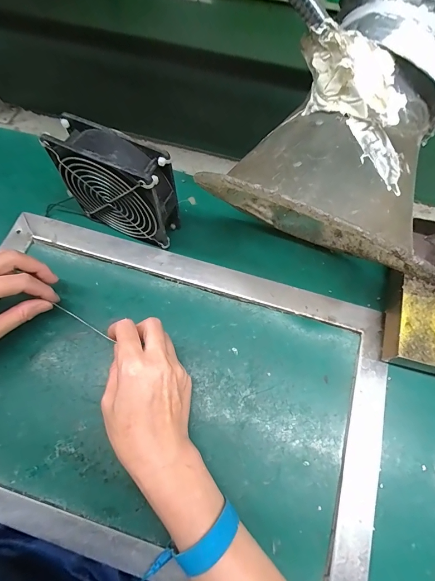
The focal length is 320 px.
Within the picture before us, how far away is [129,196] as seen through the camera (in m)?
0.31

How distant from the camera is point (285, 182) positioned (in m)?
0.21

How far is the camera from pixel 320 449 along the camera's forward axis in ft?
1.01

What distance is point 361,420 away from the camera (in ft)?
1.02

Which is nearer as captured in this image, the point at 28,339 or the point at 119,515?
the point at 119,515

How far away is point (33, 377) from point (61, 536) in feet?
0.48

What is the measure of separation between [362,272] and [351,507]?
9.34 inches

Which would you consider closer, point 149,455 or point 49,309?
point 149,455

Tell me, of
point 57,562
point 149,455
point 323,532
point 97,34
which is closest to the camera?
point 149,455

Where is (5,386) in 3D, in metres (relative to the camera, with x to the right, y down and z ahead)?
(-0.218, 0.099, 0.326)

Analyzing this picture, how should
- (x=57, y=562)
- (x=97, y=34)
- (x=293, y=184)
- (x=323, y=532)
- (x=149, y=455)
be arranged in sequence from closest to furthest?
(x=293, y=184)
(x=149, y=455)
(x=323, y=532)
(x=57, y=562)
(x=97, y=34)

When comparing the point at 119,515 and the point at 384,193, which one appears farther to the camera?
the point at 119,515

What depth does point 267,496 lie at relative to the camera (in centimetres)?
29.2

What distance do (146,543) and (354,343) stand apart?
274 millimetres

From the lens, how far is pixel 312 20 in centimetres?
18.9

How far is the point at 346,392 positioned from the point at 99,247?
322mm

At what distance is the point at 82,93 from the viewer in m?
0.71

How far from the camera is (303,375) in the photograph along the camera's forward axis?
0.34 m

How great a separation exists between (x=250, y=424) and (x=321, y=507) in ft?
0.30

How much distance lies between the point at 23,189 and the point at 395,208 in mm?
446

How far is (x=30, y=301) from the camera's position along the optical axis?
31.8cm

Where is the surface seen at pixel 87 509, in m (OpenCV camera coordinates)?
(-0.118, 0.198, 0.287)

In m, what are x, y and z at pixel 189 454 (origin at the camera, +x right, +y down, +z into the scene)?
(-0.022, 0.132, 0.256)
